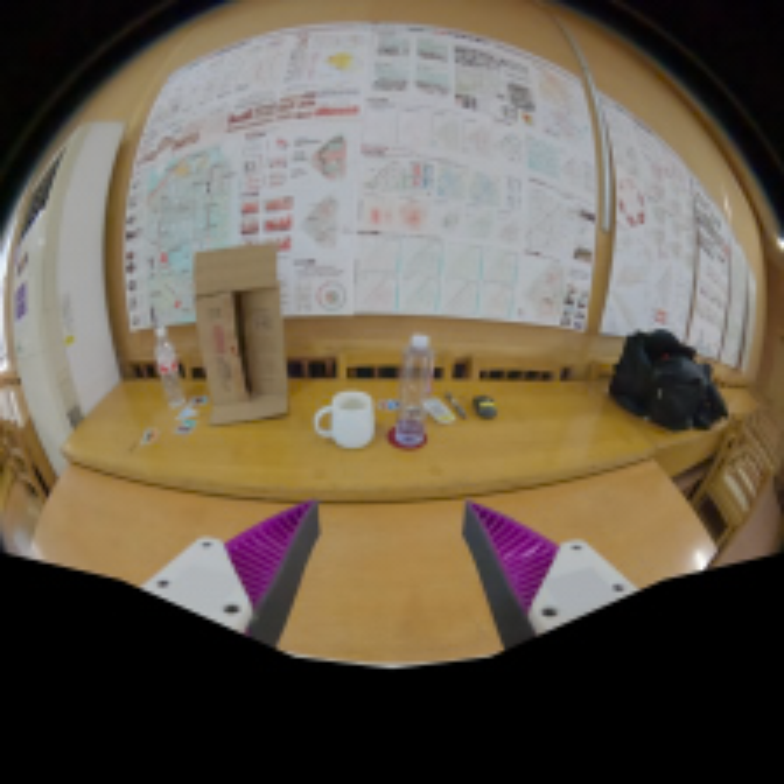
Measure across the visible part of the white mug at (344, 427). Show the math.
Real size ≈ 11.0 cm
Opposite edges: (344, 393), (344, 446)
Size in the image = 446 − 393 = 53 px
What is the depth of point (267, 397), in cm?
78.5
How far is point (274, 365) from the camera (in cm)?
76.3
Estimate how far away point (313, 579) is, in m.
0.405
